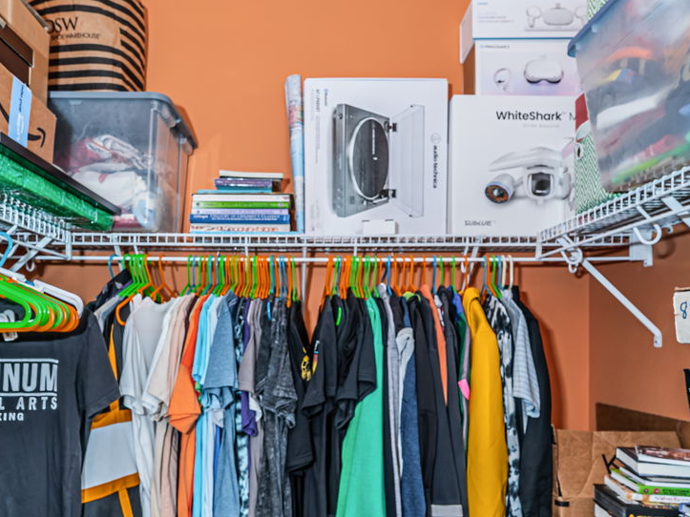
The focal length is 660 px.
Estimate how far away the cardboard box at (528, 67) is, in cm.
204.5
